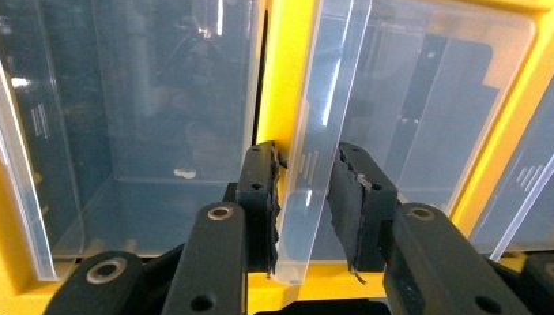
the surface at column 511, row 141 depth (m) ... 0.12
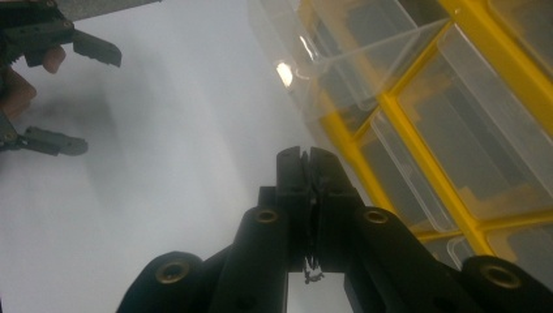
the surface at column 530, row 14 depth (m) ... 0.14
